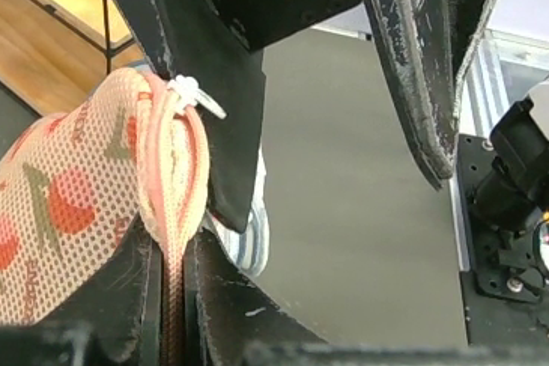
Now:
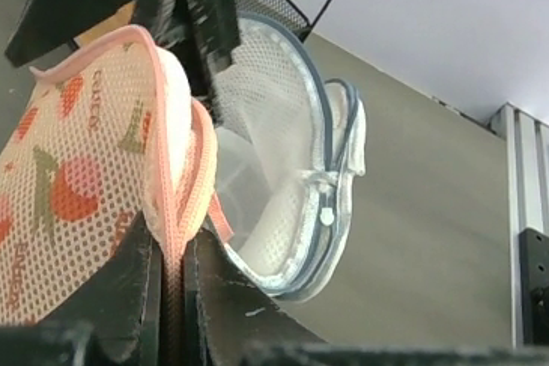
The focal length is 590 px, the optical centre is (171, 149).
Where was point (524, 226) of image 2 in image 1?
[457, 131]
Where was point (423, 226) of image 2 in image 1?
[362, 164]
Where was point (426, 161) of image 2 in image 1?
[357, 101]
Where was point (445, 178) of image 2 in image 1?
[377, 111]
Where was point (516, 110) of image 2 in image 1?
hidden
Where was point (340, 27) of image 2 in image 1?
out of view
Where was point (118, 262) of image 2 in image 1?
on the gripper
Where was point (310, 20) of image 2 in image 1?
hidden
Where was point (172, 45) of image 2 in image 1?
hidden
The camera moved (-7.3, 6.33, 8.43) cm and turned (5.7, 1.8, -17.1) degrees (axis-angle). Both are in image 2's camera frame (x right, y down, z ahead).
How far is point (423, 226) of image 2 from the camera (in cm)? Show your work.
Match in image 1: (362, 164)
Lens distortion: small
Corrected for the turn = (362, 164) rotated by (-5.7, -1.8, 17.1) degrees = (323, 275)
Parallax in x = 323 − 423 = -100 px
Pixels from centre = 323 − 171 = 152 px
Depth = (focal length × move right − pixels from centre × move ahead) / parallax = (590 × (-7.3) − 152 × 8.43) / (-100) = (-4307 − 1281.36) / (-100) = -5588.36 / (-100) = 55.9 cm
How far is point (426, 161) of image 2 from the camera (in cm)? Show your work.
Match in image 1: (357, 101)
Lens distortion: small
Corrected for the turn = (357, 101) rotated by (-5.7, -1.8, 17.1) degrees = (334, 213)
Parallax in x = 334 − 426 = -92 px
Pixels from centre = 334 − 171 = 163 px
Depth = (focal length × move right − pixels from centre × move ahead) / parallax = (590 × (-7.3) − 163 × 8.43) / (-92) = (-4307 − 1374.09) / (-92) = -5681.09 / (-92) = 61.8 cm
